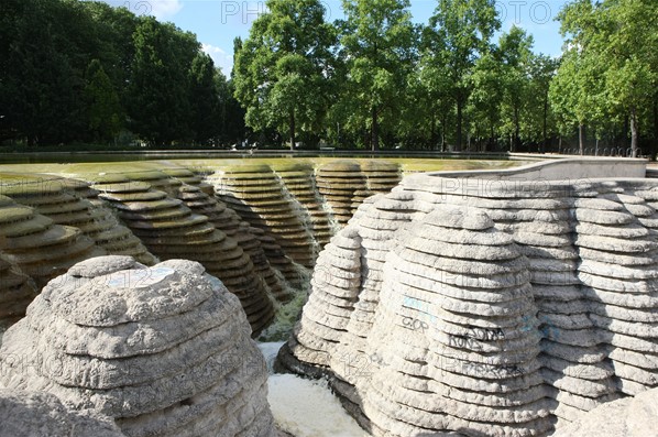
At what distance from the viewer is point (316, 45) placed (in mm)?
40187

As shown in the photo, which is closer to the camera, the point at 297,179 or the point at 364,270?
the point at 364,270

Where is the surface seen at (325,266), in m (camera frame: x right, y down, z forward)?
(-0.12, 1.51, 14.73)

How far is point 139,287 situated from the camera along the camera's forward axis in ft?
23.7

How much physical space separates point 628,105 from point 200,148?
112 feet

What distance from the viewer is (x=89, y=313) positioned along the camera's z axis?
6743mm

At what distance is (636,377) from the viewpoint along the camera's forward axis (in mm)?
10890

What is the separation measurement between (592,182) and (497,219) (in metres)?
3.01

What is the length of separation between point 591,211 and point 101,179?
17.7m

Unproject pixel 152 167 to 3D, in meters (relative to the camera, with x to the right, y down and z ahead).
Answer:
(-9.00, -2.58, 24.08)

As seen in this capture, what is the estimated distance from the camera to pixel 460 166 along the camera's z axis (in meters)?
27.3

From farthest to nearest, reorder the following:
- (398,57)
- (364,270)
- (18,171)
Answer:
(398,57) → (18,171) → (364,270)

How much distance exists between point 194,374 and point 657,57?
1315 inches

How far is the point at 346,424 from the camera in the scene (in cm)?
1253

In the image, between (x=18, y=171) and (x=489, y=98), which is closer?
(x=18, y=171)

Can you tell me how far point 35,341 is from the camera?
706 centimetres

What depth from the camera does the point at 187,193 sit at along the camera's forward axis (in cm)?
2141

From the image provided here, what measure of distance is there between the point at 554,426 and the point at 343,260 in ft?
22.1

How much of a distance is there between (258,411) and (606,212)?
32.0ft

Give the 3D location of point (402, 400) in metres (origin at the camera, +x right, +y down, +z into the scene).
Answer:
(1.73, 4.29, 11.16)

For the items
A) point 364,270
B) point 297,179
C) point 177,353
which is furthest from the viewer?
point 297,179

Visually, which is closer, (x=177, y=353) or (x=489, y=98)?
(x=177, y=353)

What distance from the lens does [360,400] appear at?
495 inches
